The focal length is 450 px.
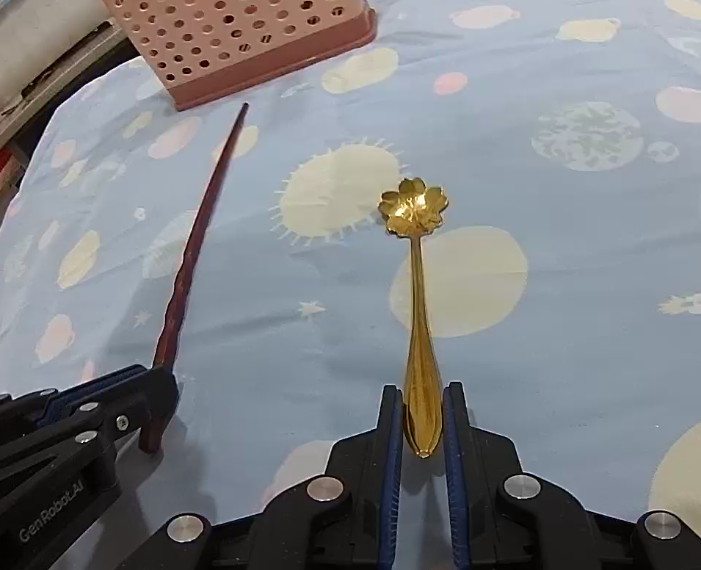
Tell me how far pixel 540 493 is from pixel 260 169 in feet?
0.745

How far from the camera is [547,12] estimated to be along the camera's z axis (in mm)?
246

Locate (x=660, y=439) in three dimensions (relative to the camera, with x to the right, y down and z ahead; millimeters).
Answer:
(86, 44, 101)

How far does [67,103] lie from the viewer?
49.4 cm

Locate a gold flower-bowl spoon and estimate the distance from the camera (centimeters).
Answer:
[417, 295], 16.4 centimeters

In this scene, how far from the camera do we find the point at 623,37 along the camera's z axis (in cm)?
20.5

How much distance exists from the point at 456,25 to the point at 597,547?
31.3 cm

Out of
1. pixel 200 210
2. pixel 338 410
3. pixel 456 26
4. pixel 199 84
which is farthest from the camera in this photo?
pixel 199 84

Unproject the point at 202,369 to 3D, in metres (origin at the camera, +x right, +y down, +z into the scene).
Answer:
(-0.063, 0.035, 0.183)

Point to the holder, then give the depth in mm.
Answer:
[230,15], 285 mm

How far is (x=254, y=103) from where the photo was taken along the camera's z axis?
1.001ft

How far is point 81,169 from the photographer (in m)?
0.376

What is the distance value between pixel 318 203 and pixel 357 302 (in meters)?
0.065

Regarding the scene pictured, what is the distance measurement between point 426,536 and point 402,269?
0.098 metres

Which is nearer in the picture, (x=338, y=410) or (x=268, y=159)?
(x=338, y=410)

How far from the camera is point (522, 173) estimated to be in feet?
0.582

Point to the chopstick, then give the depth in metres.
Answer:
[198, 243], 0.232 metres

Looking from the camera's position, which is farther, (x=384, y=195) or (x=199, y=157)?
(x=199, y=157)

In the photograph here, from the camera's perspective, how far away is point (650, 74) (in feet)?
0.593

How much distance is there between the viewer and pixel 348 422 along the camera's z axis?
0.147 m
